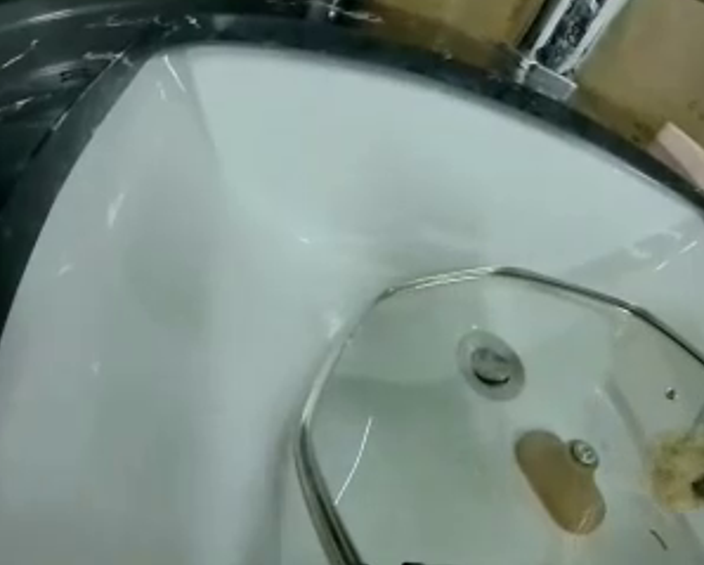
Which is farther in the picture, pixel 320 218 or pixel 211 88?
pixel 320 218

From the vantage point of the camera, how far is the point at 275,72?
17.7cm

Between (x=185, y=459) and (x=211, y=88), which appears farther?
(x=211, y=88)

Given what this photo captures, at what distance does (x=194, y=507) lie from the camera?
88 mm

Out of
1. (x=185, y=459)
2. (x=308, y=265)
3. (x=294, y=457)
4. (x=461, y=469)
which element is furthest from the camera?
(x=308, y=265)

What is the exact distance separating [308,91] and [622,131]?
215mm

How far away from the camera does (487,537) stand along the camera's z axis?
5.54 inches

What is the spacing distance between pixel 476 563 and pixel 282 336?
14.9 cm

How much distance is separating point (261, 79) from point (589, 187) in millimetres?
221

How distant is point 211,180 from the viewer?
180mm

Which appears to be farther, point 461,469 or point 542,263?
point 542,263

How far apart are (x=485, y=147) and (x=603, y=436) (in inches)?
8.71

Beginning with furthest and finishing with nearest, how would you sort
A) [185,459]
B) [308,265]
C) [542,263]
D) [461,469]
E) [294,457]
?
[542,263], [308,265], [461,469], [294,457], [185,459]

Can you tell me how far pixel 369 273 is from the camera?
0.256 m

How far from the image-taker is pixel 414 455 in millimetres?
170

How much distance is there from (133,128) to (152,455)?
11.1cm

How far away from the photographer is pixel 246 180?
0.681 ft

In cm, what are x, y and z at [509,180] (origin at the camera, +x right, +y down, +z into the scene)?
(10.1, -7.1, 23.1)

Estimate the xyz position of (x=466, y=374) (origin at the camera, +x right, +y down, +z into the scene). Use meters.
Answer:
(0.082, 0.063, 0.241)

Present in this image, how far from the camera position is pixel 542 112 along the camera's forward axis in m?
0.193

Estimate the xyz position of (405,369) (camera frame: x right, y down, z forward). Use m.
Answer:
(0.033, 0.053, 0.216)

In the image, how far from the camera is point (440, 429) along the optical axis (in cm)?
19.2

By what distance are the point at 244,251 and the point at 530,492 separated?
212 mm
